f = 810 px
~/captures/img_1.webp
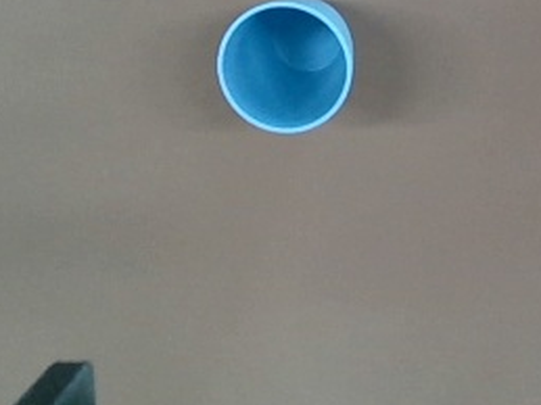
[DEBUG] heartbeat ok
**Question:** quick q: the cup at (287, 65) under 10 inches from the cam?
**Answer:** Nope

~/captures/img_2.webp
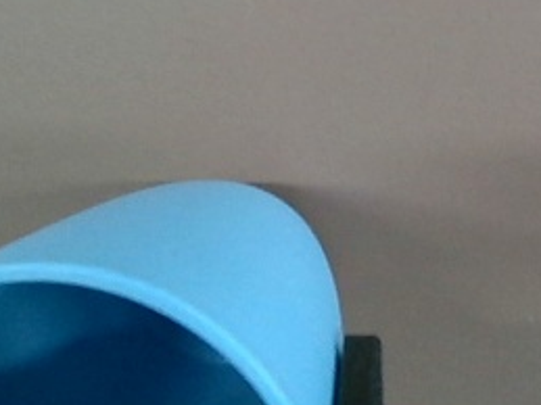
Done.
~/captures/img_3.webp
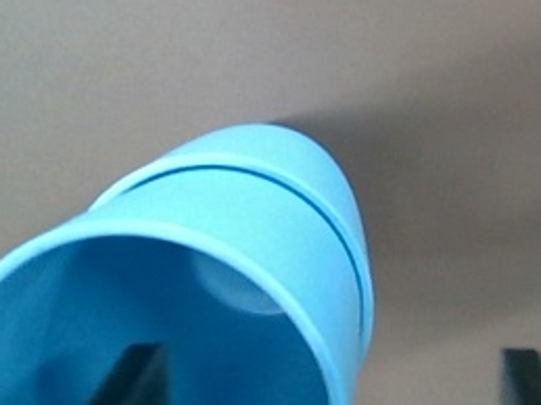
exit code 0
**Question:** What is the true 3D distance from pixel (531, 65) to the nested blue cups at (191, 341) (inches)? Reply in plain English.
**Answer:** ~6.0 inches

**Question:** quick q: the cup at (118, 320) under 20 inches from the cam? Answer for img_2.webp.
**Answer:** Yep

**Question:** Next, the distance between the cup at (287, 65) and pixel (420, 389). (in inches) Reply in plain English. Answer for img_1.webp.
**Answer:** roughly 11.1 inches

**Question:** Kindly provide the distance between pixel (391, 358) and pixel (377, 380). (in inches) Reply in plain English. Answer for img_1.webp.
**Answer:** Somewhere around 0.9 inches.

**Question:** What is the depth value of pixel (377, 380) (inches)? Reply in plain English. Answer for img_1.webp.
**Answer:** Roughly 26.1 inches from the viewpoint.

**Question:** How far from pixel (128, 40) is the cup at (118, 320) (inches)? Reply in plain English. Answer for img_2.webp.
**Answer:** ~2.9 inches

